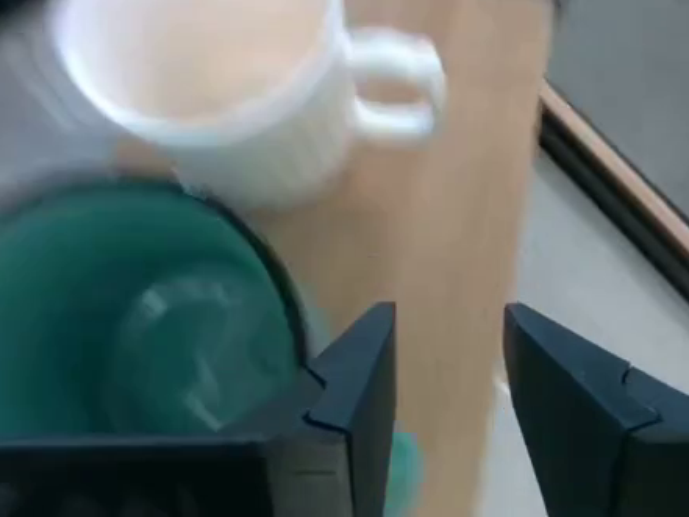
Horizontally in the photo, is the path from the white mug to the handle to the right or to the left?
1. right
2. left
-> 1.
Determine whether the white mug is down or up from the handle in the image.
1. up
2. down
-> 2.
